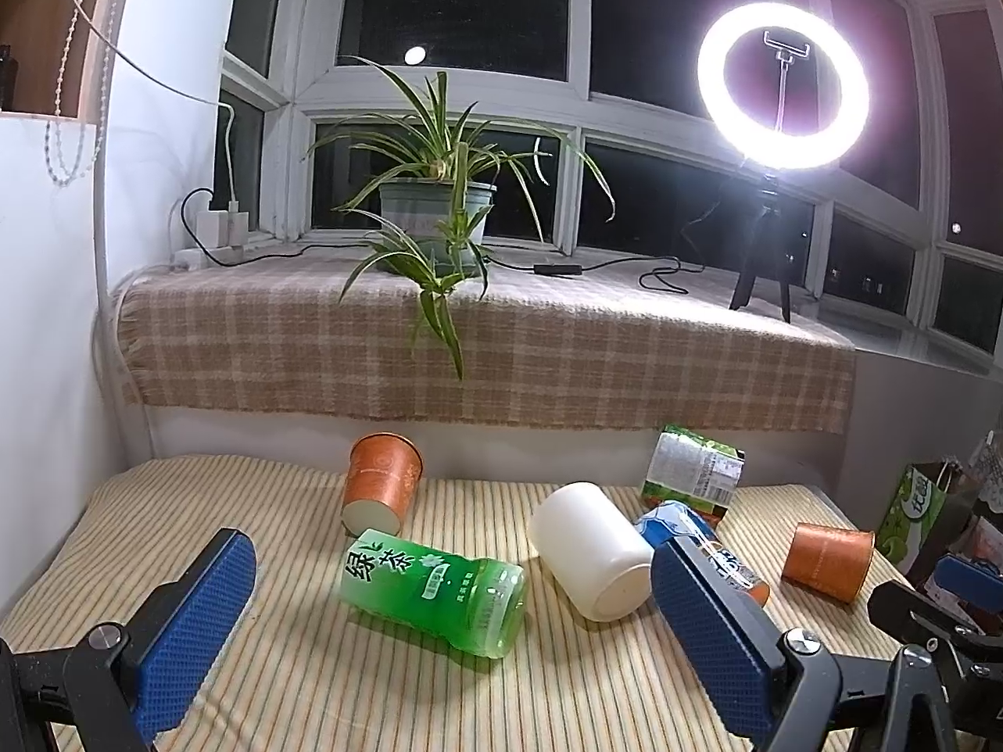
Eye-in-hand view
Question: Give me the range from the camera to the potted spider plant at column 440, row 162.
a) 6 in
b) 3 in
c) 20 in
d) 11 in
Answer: c)

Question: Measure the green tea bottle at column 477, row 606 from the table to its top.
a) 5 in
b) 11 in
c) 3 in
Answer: c)

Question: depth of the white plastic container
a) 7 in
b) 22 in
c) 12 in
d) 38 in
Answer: c)

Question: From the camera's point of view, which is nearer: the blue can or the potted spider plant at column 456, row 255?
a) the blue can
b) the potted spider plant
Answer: a)

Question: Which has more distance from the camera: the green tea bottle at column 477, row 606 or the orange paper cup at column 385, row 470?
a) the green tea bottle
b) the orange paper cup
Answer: b)

